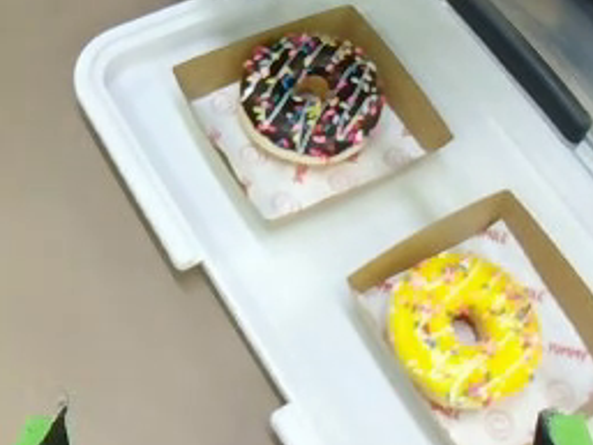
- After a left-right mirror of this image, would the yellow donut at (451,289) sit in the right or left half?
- left
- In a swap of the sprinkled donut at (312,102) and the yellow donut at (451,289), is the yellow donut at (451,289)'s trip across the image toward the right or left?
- left
